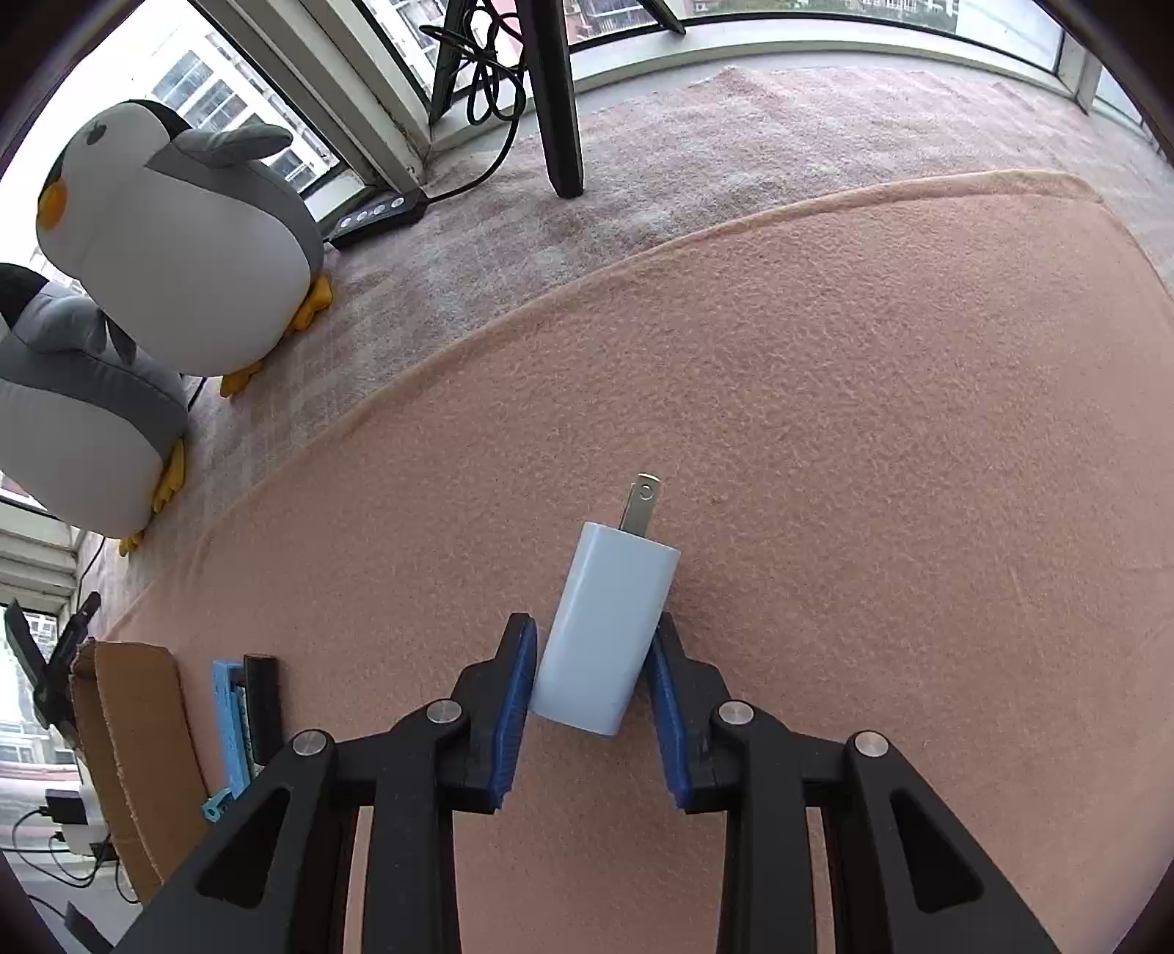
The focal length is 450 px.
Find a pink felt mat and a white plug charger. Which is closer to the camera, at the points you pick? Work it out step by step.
Pink felt mat: pixel (844, 411), depth ≈ 12.5 cm
White plug charger: pixel (605, 627), depth ≈ 10.0 cm
Depths: 10.0 < 12.5
Closer: white plug charger
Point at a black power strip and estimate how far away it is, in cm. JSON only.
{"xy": [378, 213], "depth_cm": 20.2}
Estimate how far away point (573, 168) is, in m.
0.165
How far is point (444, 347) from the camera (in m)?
0.168
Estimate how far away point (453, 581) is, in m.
0.147
